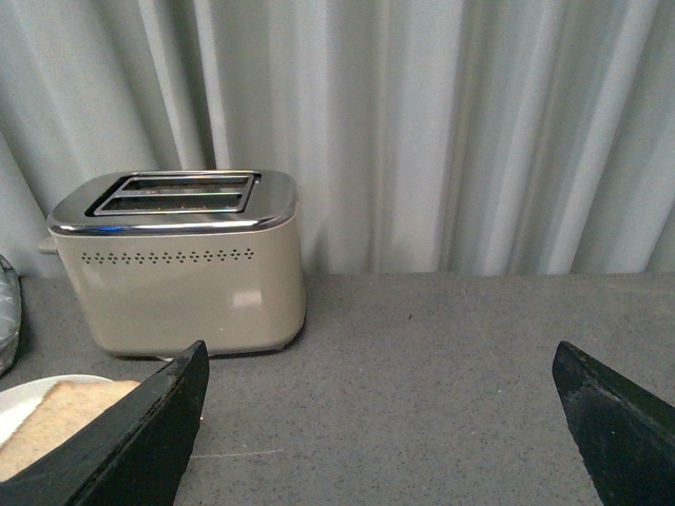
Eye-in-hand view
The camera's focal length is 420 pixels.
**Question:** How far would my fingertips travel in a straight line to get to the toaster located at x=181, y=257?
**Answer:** 14 in.

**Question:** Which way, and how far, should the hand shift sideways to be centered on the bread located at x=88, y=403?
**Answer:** Left: 8 in.

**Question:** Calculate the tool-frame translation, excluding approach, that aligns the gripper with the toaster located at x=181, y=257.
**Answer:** Left: 6 in and down: 5 in.

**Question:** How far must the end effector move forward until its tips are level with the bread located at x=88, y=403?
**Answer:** 5 in.

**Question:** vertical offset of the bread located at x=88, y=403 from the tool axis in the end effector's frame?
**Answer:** Down: 7 in.

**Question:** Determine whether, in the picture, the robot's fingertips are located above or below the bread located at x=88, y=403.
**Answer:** Above.

